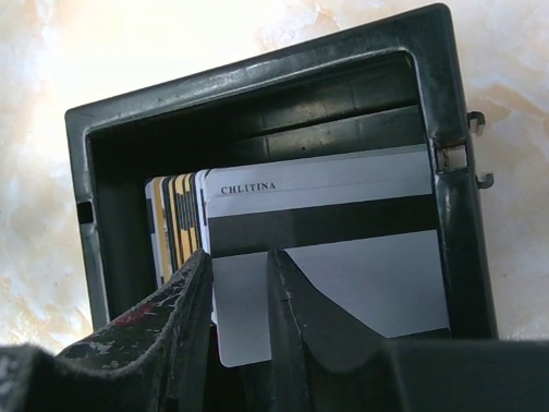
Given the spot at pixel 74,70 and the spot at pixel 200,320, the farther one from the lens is the spot at pixel 74,70.
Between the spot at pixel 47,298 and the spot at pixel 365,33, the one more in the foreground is the spot at pixel 365,33.
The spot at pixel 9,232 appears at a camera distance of 10.9 inches.
